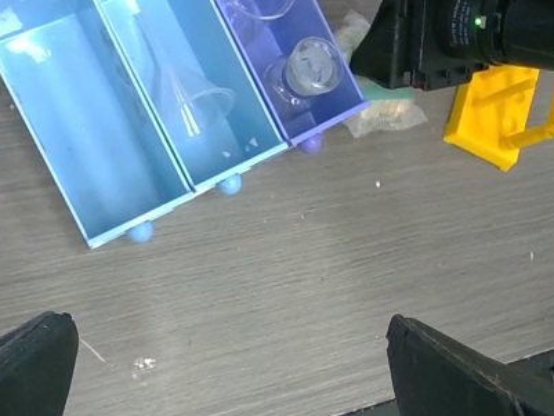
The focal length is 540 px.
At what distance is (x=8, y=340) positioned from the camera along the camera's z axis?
4.32 inches

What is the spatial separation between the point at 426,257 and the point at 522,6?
0.239 m

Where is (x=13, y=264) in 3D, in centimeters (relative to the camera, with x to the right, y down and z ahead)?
(-18.9, 4.0, 37.4)

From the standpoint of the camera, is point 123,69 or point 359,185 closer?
point 123,69

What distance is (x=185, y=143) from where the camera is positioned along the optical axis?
1.406ft

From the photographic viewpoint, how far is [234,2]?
0.451 m

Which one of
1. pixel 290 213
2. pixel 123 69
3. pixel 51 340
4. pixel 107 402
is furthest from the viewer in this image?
pixel 290 213

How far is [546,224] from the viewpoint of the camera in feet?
1.850

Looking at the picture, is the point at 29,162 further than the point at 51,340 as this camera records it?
Yes

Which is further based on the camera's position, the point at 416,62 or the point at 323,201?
the point at 323,201

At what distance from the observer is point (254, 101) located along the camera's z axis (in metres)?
0.387

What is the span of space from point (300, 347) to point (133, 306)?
0.143m

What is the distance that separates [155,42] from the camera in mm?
429

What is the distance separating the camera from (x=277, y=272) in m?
0.449

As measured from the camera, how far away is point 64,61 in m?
0.403

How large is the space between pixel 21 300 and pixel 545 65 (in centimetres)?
37.2

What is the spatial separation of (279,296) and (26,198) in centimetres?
21.0

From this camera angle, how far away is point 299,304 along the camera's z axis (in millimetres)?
452

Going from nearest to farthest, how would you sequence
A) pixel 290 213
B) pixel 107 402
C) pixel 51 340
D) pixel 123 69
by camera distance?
pixel 51 340 < pixel 123 69 < pixel 107 402 < pixel 290 213

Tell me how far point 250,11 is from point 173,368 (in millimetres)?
292

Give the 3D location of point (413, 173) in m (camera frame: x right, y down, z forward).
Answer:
(0.125, -0.031, 0.511)

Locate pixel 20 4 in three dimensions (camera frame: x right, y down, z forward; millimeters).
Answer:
(-169, -133, 356)

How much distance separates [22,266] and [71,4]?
0.190 m
